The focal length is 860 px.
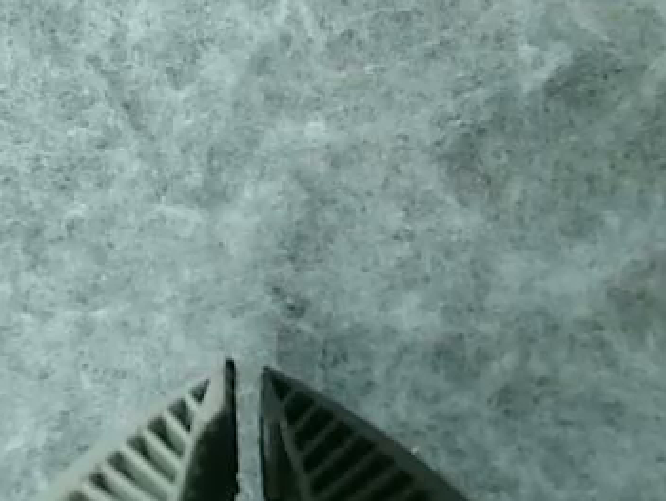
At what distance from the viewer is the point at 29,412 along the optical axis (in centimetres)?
15.0

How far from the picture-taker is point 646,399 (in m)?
0.148

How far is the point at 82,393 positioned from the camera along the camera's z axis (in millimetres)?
150

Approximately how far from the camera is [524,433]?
147 millimetres

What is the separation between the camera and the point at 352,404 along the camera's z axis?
149mm

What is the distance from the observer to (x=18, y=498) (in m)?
0.145

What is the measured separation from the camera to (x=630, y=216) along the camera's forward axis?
6.23 inches

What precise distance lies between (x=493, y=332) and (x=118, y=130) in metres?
0.081

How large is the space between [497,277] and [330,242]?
31mm

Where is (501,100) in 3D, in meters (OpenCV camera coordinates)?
(0.032, -0.029, 0.166)

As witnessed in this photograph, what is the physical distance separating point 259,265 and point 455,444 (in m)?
0.047

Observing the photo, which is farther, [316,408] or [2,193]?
[2,193]

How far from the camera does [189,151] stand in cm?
16.5

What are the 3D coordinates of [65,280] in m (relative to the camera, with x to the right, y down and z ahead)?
(-0.049, 0.006, 0.157)

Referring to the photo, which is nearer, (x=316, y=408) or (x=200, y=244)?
(x=316, y=408)

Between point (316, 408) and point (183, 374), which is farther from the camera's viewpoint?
point (183, 374)

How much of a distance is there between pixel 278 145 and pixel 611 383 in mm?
75

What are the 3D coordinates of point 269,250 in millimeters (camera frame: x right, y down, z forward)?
(-12, 0, 158)

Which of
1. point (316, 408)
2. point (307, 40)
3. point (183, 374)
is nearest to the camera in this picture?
point (316, 408)

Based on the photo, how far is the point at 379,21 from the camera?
173 millimetres

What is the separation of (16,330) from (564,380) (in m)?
0.098

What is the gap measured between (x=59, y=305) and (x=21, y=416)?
0.021 metres

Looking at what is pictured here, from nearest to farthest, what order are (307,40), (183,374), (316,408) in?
1. (316,408)
2. (183,374)
3. (307,40)
